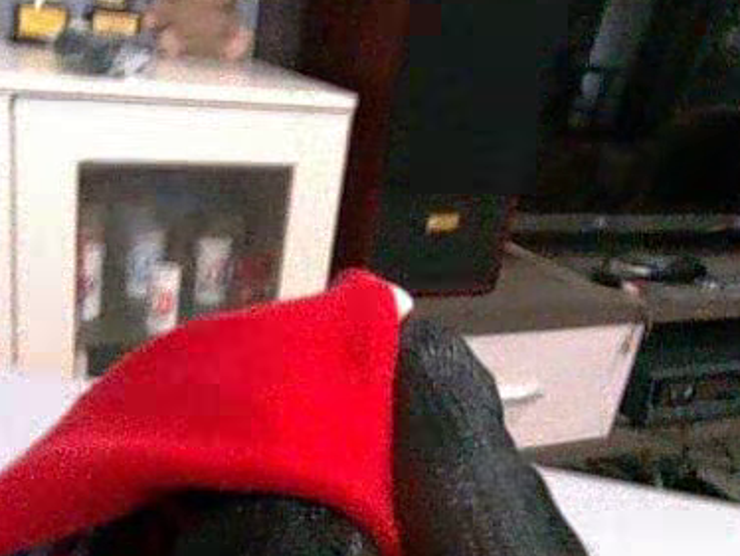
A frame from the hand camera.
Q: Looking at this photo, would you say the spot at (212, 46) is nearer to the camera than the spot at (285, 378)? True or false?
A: false
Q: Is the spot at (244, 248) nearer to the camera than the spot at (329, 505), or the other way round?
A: the spot at (329, 505)
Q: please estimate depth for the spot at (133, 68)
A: ~81.5cm
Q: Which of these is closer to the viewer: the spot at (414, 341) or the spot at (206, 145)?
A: the spot at (414, 341)
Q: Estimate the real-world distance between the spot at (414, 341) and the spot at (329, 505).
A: ~2.7cm
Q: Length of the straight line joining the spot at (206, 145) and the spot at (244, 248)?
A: ~18.7cm
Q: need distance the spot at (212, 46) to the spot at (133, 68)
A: ~29.8cm
